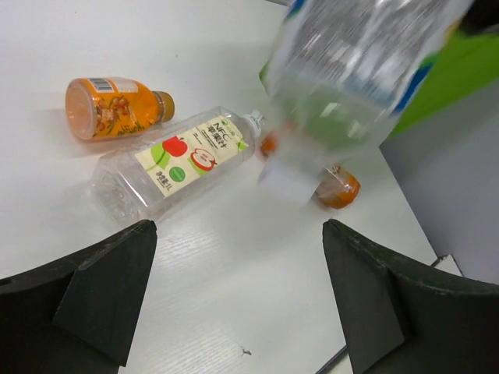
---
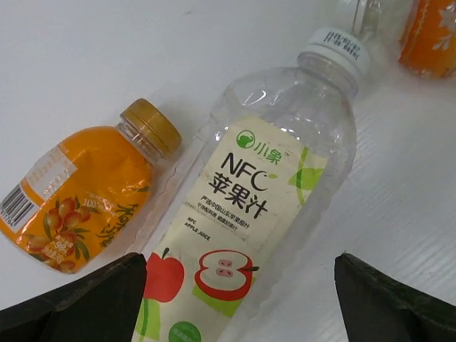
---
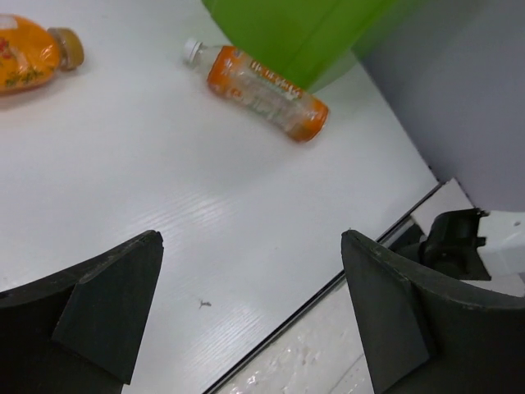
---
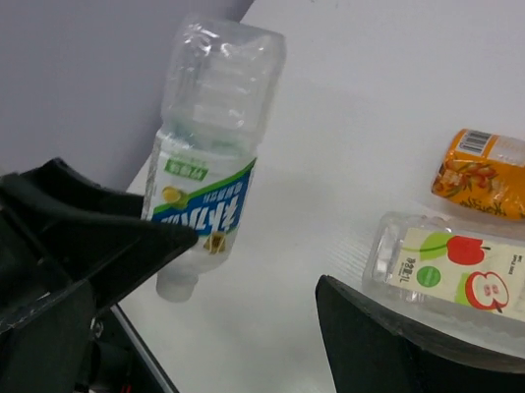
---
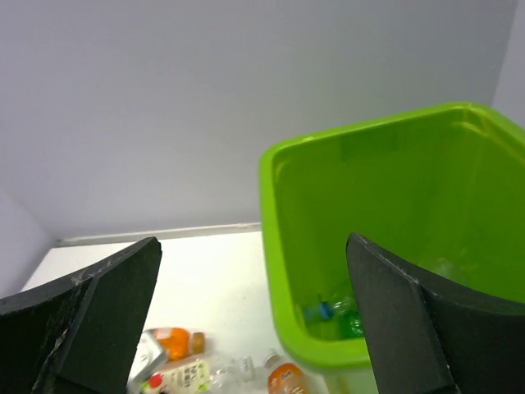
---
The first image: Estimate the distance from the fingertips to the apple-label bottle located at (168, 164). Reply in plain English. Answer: The straight-line distance between the gripper tips and the apple-label bottle located at (168, 164) is 0.177 m.
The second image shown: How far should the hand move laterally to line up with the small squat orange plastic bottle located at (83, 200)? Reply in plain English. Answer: In the left-right direction, the small squat orange plastic bottle located at (83, 200) is displaced from the claw by 0.095 m to the left.
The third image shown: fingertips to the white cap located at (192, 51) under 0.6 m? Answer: yes
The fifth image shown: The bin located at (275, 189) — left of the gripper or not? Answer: no
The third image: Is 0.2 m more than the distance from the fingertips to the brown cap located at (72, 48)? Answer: no
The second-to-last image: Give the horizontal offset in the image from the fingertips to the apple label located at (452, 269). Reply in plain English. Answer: The arm's lateral step to align the jaws with the apple label located at (452, 269) is 0.180 m to the right.
